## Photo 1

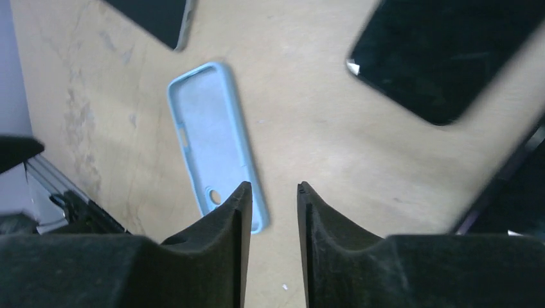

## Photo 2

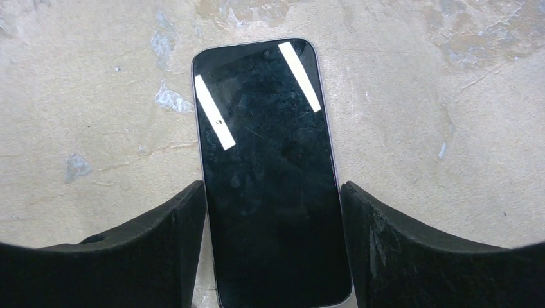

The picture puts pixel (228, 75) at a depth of 6.5 in.
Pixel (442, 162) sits 6.0 in from the camera.
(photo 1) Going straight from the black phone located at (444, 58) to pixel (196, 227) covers 5.7 in.
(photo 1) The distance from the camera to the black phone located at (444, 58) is 5.6 in.
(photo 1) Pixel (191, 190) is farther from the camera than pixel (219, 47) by 2.7 in.
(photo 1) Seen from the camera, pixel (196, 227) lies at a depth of 3.4 in.
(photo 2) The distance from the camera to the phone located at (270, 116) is 6.3 in.
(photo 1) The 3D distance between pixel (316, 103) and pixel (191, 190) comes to 6.8 in.
